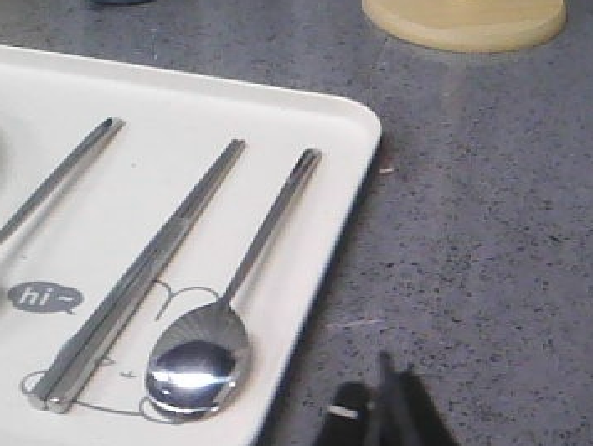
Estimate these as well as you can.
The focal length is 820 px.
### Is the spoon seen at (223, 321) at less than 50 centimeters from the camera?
yes

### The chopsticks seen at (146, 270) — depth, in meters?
0.366 meters or so.

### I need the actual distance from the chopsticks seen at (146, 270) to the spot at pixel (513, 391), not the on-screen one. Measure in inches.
It's about 6.4 inches.

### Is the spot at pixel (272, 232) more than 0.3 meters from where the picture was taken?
yes

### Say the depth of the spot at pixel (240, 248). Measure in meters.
Maybe 0.384 meters.

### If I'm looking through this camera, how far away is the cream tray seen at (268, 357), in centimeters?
About 33.0 centimeters.

